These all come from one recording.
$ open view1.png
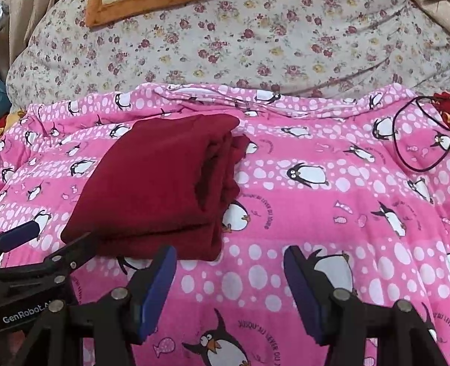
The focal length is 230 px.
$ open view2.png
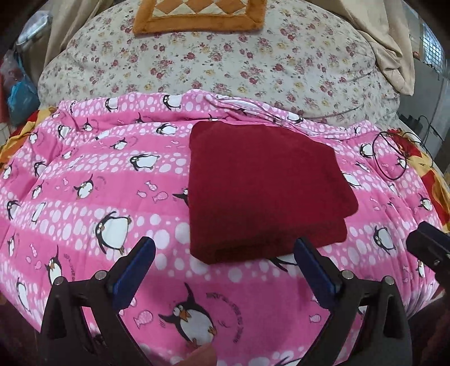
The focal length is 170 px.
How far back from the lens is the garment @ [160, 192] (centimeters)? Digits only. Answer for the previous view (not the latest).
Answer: 20.3
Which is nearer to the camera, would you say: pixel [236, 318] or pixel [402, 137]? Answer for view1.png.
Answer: pixel [236, 318]
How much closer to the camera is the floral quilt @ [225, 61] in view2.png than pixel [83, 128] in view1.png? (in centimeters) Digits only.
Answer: 13.4
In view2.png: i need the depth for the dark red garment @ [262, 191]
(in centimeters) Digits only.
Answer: 16.8
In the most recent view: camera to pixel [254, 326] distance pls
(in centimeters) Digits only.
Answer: 11.4
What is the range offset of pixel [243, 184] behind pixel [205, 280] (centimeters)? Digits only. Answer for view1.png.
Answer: 8.8
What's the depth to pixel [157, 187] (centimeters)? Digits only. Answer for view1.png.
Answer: 20.8
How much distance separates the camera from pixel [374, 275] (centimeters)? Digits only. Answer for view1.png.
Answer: 15.5
